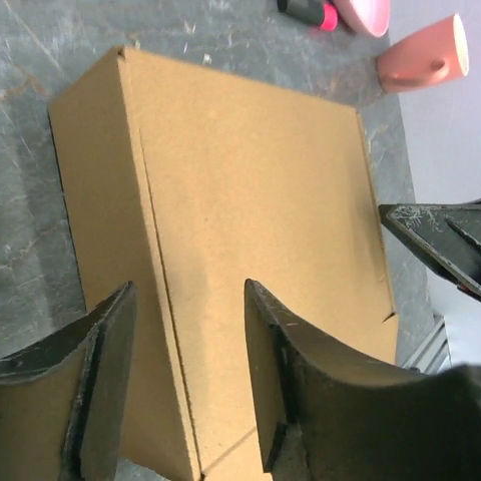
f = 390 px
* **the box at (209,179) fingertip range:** 0.061 m
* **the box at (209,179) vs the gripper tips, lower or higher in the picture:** higher
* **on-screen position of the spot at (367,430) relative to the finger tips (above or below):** below
